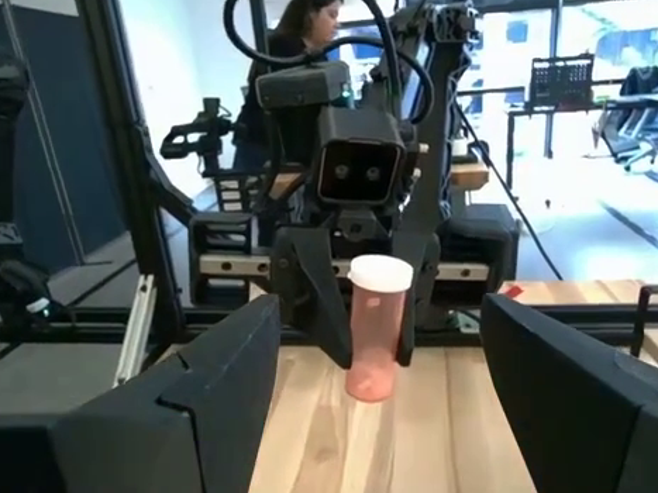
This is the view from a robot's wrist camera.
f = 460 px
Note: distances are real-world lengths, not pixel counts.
Q: How far do you reckon the spot at pixel (55, 93) is from the spot at pixel (289, 440)?
A: 3.52 meters
Q: How far do you reckon the spot at pixel (413, 38) is from the spot at pixel (106, 320)?
A: 0.60 meters
Q: How far do you reckon the spot at pixel (183, 79) is from the spot at pixel (51, 130)?
A: 1.12 meters
Q: Let me know whether the spot at pixel (51, 130) is farther from the camera than 2 meters. (yes/no)
A: Yes
Q: From this vantage point, how far off is the spot at pixel (106, 320)?
A: 0.72 meters
Q: I need to know which is nearer the camera, the spot at pixel (289, 440) or the spot at pixel (55, 93).
A: The spot at pixel (289, 440)
